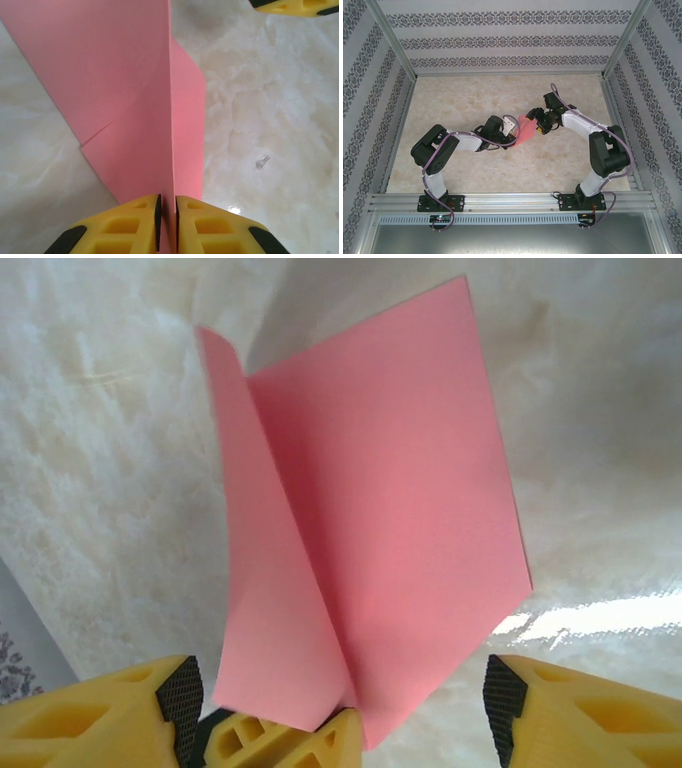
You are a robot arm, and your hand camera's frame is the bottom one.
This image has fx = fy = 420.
### Distance the end effector must still advance to draw level with the paper @ (383, 490) (mm)? Reply in plain English.
Only counting the approach direction, the paper @ (383, 490) is forward of the fingertip plane by 77 mm.

### Compute the lateral displacement of the paper @ (383, 490) from the center of the fingertips. Give it in mm. Reply in plain English.
To line the gripper up with the paper @ (383, 490), it needs to move 16 mm to the right.

